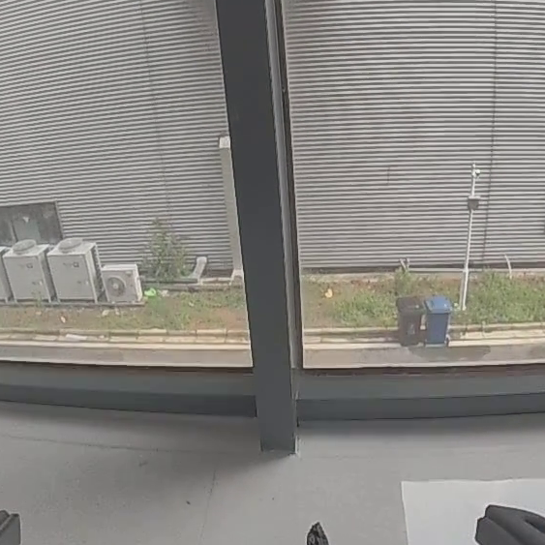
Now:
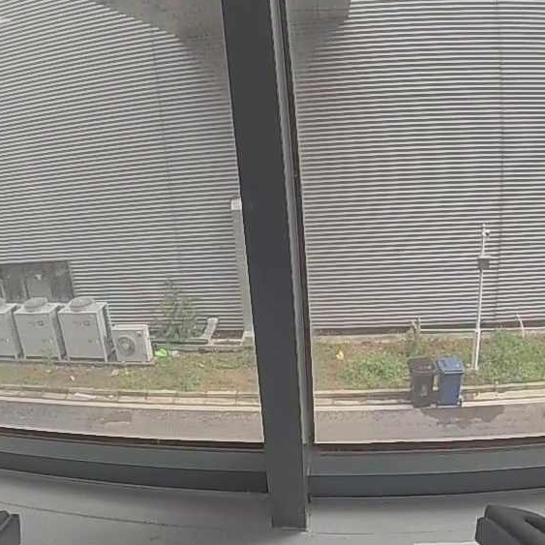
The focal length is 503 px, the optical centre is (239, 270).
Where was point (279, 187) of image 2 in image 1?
[268, 126]
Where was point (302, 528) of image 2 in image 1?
[291, 451]
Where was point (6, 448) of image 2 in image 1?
out of view
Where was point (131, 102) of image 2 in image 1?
[116, 37]
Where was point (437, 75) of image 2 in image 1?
[429, 12]
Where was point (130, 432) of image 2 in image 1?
[120, 372]
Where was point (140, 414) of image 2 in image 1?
[130, 354]
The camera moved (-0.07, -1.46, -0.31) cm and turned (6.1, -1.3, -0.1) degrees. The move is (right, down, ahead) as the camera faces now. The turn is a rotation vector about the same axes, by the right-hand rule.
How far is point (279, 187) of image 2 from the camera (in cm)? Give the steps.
Same point in image 1: (268, 126)
Lens distortion: small
Corrected for the turn = (268, 126) rotated by (-6.1, 1.3, 0.1) degrees = (279, 182)
Shift in y = 182 - 187 = -5 px, too small to triangulate
Estimated depth ≈ 67.8 cm
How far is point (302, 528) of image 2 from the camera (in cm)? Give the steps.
Same point in image 1: (291, 451)
Lens distortion: too large to triangulate
Estimated depth ≈ 85.5 cm
